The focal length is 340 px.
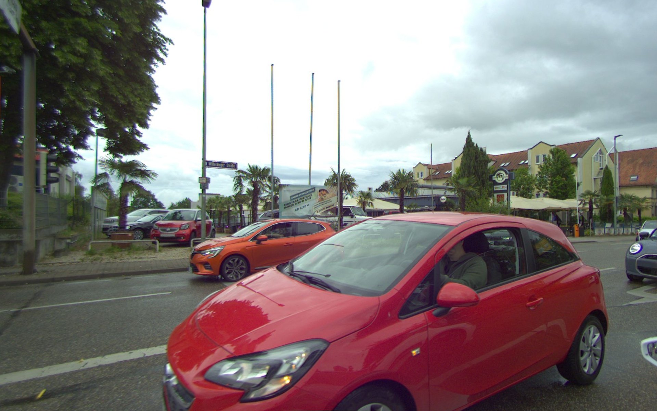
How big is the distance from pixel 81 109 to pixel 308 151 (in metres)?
8.85

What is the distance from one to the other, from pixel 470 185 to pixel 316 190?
10.8 meters

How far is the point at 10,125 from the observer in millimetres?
13327

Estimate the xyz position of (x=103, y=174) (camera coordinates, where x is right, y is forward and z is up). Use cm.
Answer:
(-781, 1156, 110)

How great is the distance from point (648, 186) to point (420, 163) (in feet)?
151

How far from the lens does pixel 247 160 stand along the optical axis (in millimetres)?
14617

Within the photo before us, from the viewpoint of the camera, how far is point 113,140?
1548cm

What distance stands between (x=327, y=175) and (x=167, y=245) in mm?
8040

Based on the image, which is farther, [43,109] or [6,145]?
[43,109]

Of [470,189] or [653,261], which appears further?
[470,189]

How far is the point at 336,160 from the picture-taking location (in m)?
15.9

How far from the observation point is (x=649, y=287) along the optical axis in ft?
21.8

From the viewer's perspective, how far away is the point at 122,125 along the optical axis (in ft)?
51.0

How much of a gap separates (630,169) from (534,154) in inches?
1184

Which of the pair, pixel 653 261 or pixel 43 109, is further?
pixel 43 109

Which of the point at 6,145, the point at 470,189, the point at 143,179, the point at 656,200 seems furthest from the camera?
the point at 656,200

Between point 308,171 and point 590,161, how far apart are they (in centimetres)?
5881

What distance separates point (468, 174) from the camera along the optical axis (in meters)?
21.2

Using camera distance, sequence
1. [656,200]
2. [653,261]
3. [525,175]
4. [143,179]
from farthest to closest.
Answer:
[656,200] → [525,175] → [143,179] → [653,261]

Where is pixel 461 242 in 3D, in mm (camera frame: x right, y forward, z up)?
(1090, 2810, -277)

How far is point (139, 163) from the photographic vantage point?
40.6 feet

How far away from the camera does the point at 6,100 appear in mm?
16320

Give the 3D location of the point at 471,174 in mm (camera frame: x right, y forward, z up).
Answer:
(10210, 24527, 2321)
